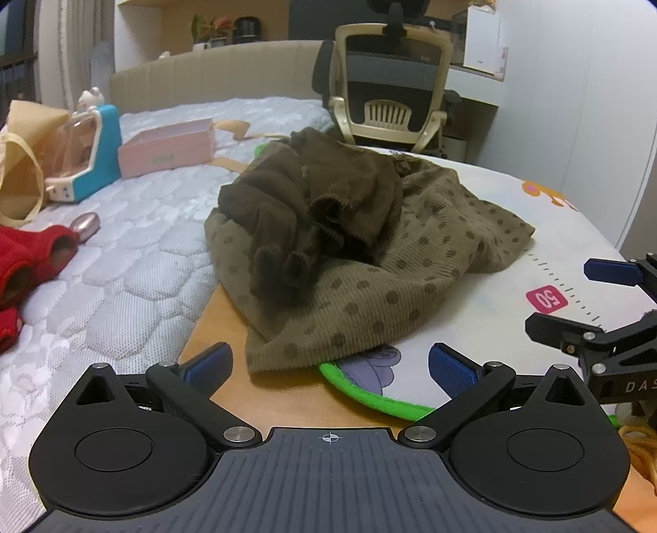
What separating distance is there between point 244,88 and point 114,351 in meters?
1.571

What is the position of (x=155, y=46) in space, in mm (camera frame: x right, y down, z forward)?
(-1281, -1660, 1528)

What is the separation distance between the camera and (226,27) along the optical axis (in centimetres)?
130.4

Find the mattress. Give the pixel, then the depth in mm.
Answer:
[123,267], 277 mm

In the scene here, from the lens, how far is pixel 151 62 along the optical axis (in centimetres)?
127.7

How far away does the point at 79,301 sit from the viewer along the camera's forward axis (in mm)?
232

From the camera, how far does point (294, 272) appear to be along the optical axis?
8.42 inches

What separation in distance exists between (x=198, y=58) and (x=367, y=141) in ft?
3.515

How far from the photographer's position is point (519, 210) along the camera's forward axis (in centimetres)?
41.4

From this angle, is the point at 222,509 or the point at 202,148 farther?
the point at 202,148

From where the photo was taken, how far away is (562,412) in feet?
0.183

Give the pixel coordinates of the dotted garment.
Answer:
(368,287)

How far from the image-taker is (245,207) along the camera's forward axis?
0.312m

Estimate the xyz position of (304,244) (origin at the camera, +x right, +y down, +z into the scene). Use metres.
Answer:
(-0.020, -0.021, 0.240)

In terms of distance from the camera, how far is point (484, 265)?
286mm

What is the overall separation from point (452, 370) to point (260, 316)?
0.487 feet

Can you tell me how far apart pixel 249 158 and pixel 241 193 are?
25.8 centimetres

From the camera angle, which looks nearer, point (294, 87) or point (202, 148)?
point (202, 148)

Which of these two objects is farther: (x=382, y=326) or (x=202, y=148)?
(x=202, y=148)
